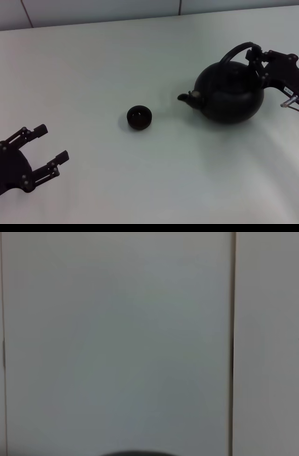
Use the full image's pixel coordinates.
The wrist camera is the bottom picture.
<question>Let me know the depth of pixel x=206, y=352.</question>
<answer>46.3 cm</answer>
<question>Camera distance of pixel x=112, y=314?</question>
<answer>52.1 cm</answer>
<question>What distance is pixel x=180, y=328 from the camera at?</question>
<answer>47.7 cm</answer>
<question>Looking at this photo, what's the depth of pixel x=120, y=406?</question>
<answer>52.5 cm</answer>
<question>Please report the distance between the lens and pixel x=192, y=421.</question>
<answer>47.8 cm</answer>
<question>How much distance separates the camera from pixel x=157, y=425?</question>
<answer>50.1 cm</answer>
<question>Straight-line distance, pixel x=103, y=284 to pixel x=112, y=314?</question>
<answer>4.4 cm</answer>
